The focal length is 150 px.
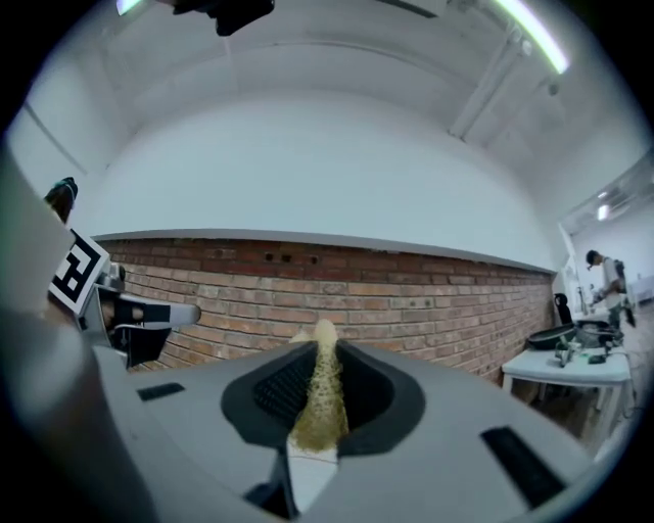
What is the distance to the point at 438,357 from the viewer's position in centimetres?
57.3

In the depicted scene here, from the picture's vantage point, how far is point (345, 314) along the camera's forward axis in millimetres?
600

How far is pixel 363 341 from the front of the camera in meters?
0.57

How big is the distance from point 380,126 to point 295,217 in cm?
97.7

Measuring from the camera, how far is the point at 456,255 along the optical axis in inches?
25.91

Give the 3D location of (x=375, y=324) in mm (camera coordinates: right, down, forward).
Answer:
(196, 248, 598)

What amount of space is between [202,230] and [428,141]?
60.97 inches

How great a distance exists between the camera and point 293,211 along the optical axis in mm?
554

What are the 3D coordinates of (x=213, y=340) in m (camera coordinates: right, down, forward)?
(-0.467, 0.312, 0.506)

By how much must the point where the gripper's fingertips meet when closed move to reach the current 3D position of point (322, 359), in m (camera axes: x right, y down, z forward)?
(0.003, 0.016, -0.004)

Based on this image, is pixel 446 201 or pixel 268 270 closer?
pixel 268 270

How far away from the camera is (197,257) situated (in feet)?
1.97

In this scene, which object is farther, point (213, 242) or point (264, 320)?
point (213, 242)

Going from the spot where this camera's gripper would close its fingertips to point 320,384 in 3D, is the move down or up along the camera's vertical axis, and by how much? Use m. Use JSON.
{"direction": "down", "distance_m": 0.029}

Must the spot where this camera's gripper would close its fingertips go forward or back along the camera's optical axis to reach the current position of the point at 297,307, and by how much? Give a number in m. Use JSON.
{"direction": "forward", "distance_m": 0.483}

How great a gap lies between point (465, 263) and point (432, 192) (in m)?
0.46

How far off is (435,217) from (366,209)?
1.179ft

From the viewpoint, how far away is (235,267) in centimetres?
60.8

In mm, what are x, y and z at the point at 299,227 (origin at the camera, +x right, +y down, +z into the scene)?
(-100, -131, 537)

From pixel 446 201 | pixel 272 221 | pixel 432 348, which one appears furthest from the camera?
pixel 446 201

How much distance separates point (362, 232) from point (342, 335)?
0.40 meters

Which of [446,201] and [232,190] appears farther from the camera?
[446,201]

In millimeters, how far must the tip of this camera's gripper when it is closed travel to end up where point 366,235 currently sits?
498

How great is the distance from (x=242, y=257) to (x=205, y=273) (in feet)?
0.62

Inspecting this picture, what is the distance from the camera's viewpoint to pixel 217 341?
0.51m

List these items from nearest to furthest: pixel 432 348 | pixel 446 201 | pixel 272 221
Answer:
pixel 272 221 → pixel 432 348 → pixel 446 201

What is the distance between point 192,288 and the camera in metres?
0.56
